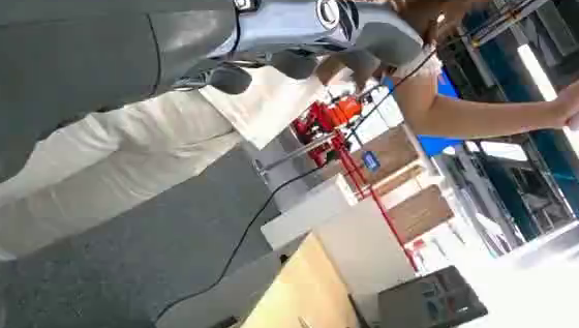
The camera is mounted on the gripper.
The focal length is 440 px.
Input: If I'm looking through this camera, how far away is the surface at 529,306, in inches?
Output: 150.3 in.
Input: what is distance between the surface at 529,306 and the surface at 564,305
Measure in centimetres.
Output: 29.4 cm.
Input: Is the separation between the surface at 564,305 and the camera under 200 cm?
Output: No.
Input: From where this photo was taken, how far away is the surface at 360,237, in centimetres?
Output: 156.6 cm.
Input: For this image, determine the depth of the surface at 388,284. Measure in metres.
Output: 1.540 m.
